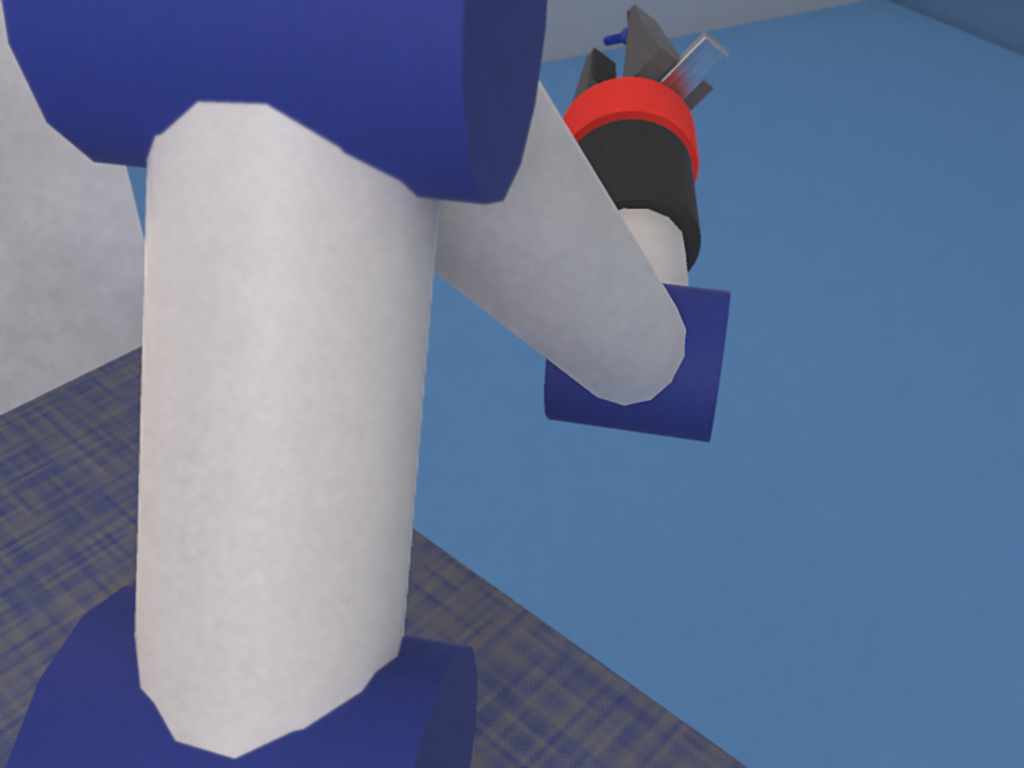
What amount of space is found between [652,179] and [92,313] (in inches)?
12.85

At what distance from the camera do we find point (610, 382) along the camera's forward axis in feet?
1.22

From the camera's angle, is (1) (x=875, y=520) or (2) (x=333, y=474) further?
(1) (x=875, y=520)

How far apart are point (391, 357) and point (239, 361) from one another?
24 millimetres

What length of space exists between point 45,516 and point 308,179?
1.372 feet

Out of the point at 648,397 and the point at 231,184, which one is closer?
the point at 231,184

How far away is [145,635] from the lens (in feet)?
0.58

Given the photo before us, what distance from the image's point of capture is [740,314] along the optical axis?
2.23m

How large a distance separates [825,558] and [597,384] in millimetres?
1419

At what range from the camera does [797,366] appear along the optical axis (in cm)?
208.8

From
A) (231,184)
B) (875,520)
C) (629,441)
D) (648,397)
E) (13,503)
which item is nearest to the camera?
(231,184)

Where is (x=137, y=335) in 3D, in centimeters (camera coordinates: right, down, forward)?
(-22.2, -2.9, 61.7)

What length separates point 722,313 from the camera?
0.41 meters

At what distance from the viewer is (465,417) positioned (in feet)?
6.43

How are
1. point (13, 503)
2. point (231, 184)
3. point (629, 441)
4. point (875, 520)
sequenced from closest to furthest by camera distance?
point (231, 184)
point (13, 503)
point (875, 520)
point (629, 441)

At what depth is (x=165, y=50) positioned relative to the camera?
0.15 meters

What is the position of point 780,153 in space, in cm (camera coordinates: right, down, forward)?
(73.7, -63.3, 285.4)

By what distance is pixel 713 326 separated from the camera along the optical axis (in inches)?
15.99

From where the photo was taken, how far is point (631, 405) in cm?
41.5

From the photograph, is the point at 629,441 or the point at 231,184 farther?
the point at 629,441

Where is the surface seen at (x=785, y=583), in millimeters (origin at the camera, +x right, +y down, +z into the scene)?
(431, 314, 1639)

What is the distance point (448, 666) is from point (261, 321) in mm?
72

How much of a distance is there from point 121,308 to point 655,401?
343mm
